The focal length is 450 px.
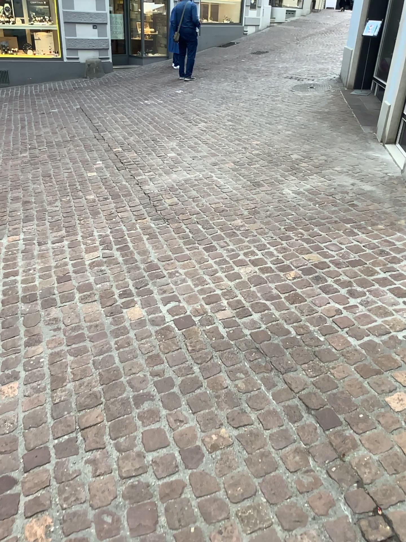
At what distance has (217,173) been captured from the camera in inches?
170

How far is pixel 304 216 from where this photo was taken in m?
3.38

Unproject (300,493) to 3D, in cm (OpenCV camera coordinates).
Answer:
(32, 75, 148)

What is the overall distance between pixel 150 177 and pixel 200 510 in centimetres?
336

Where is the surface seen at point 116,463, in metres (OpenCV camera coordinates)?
(-0.31, 0.72, 1.63)

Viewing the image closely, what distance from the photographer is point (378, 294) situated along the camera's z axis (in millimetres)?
2441

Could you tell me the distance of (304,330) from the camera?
221cm

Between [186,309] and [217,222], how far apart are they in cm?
109

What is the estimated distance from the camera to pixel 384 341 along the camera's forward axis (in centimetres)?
210

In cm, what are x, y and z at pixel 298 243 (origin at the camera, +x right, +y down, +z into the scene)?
(64, -14, 300)

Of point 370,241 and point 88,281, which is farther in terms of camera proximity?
point 370,241

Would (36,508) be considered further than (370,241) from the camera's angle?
No

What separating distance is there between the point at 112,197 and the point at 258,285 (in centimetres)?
195

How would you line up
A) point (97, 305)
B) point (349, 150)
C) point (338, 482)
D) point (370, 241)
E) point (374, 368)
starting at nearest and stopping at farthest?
point (338, 482)
point (374, 368)
point (97, 305)
point (370, 241)
point (349, 150)

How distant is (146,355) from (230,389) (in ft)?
1.52

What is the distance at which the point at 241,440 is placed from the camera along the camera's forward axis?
168 centimetres

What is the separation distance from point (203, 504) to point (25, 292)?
1.77 metres

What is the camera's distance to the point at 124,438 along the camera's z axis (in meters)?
1.72

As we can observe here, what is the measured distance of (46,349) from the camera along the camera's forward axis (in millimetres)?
2240

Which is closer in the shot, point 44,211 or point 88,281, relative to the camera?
point 88,281

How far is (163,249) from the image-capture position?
3037 mm

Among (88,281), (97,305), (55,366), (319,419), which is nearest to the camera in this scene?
(319,419)

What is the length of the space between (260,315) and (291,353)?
325 mm
